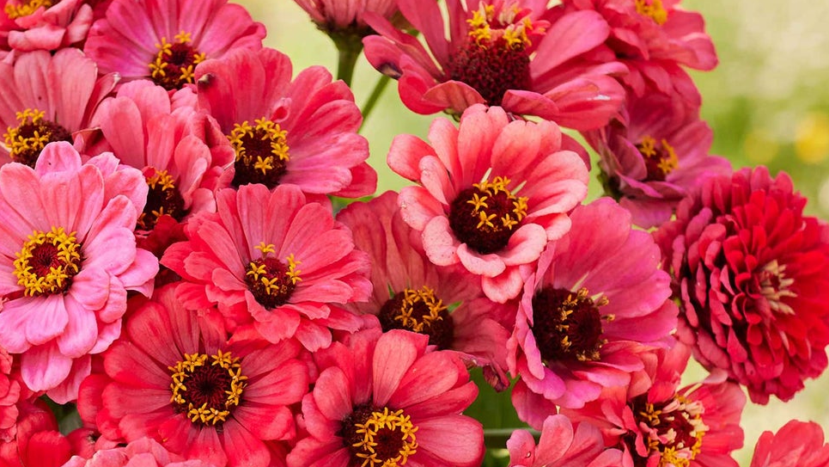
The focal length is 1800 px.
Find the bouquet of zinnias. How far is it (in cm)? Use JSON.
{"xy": [327, 332], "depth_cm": 50.0}
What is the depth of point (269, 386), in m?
0.502
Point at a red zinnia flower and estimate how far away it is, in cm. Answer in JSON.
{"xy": [754, 280], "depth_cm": 54.3}
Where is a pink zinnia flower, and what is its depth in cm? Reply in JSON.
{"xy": [57, 260], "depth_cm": 49.9}
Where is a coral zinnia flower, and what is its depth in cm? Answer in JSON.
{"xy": [497, 52], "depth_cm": 54.7}
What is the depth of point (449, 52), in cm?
56.1
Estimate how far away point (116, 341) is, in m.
0.498
